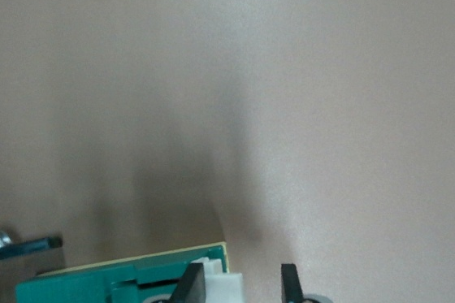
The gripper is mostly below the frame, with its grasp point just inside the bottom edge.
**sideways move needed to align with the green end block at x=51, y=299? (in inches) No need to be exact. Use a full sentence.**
The side-to-side move that centers the gripper on the green end block at x=51, y=299 is 4in to the left.

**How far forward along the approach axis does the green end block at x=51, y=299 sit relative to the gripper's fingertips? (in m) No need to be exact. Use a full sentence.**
To be level with the green end block at x=51, y=299, the gripper must still advance 0.01m.

